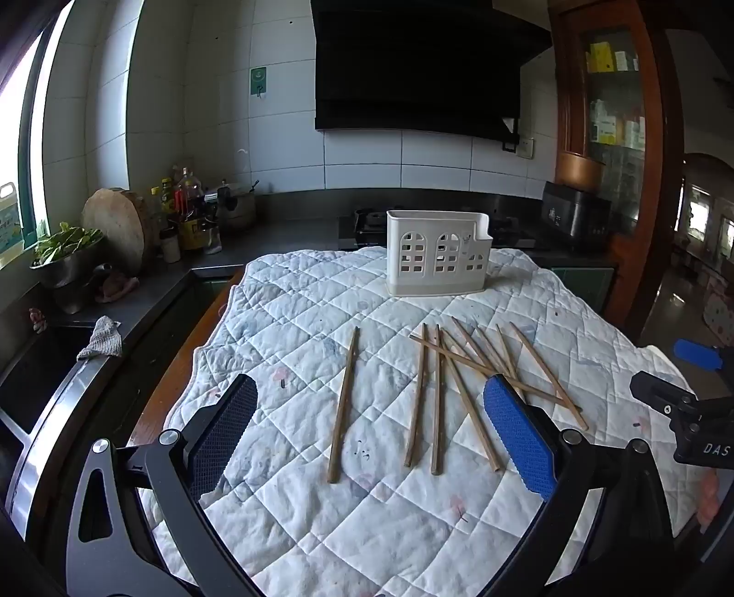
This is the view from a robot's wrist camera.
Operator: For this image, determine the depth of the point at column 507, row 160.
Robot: 113.3 cm
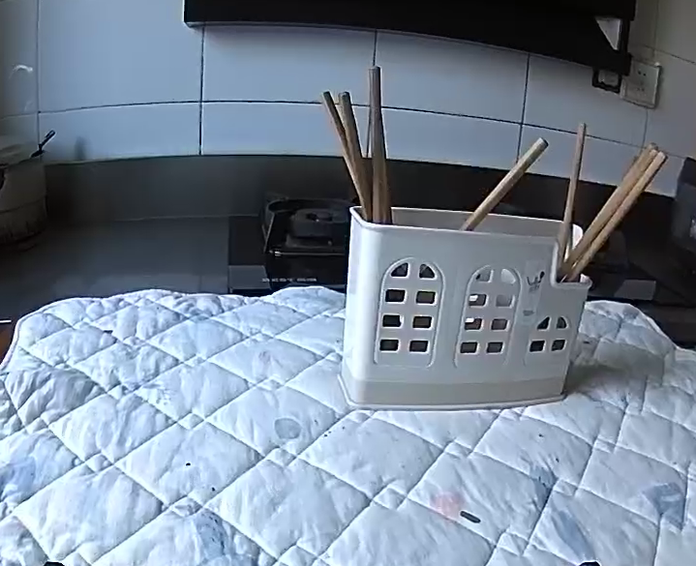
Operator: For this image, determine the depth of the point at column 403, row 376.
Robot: 44.6 cm
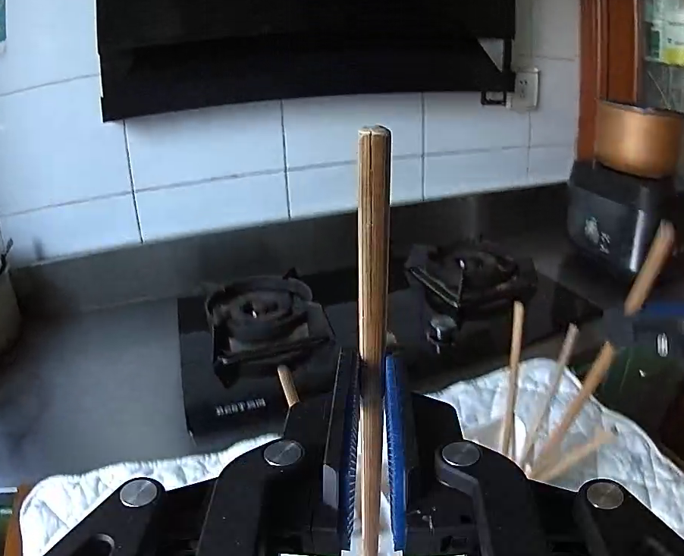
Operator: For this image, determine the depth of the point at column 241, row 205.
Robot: 97.5 cm
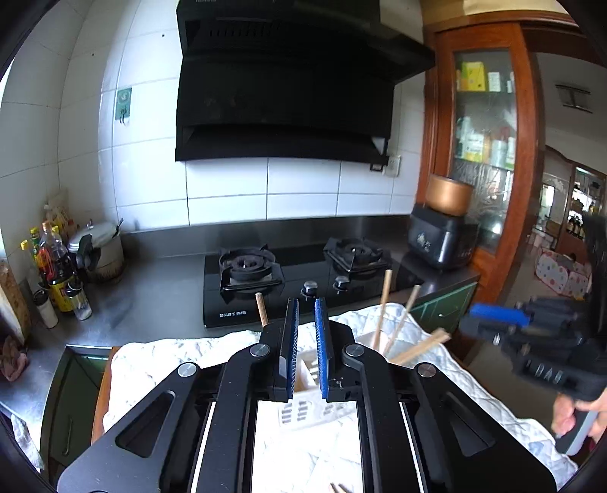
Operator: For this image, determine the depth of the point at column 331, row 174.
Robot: 100.4 cm
